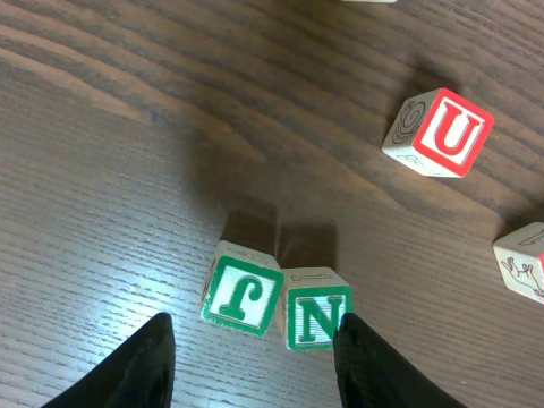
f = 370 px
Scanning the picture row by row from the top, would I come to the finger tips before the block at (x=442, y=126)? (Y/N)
N.
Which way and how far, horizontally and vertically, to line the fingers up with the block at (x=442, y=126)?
84 mm to the right and 33 mm up should do it.
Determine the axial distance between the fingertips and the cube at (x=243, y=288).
Still 55 mm.
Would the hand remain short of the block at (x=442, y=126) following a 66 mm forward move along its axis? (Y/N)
Y.
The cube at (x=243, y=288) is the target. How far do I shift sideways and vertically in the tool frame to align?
In the gripper's frame, pointing the fingers straight at the cube at (x=243, y=288) calls for a shift of 3 mm to the left and 29 mm down.
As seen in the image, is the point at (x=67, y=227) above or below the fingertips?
The point at (x=67, y=227) appears above the fingertips in the image.
